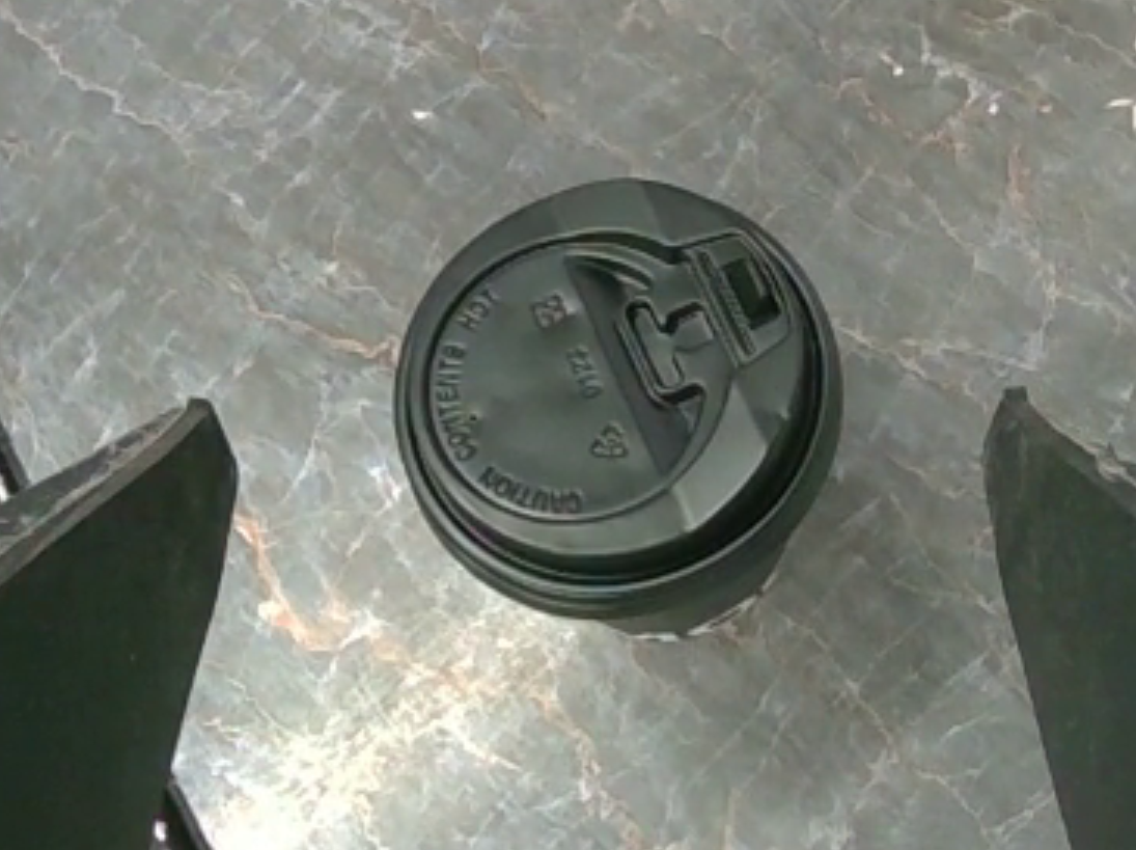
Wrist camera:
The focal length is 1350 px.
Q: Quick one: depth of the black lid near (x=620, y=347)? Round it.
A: 26 centimetres
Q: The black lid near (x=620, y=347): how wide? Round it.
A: 8 centimetres
